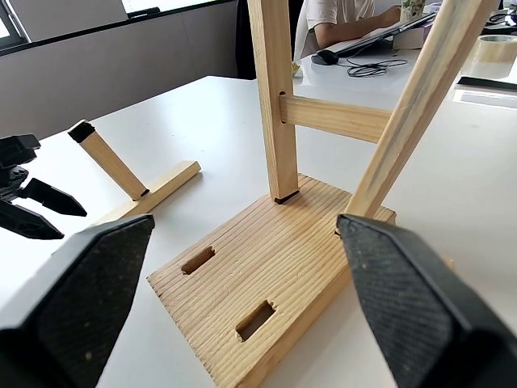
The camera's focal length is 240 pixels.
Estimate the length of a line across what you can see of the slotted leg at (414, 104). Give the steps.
Real size ≈ 2.0 cm
Opposite edges: (401, 97), (434, 115)
Apparent size = sqrt((434 - 401)^2 + (115 - 97)^2) = 38 px
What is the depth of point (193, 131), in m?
0.550
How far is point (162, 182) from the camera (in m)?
0.379
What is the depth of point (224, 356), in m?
0.179
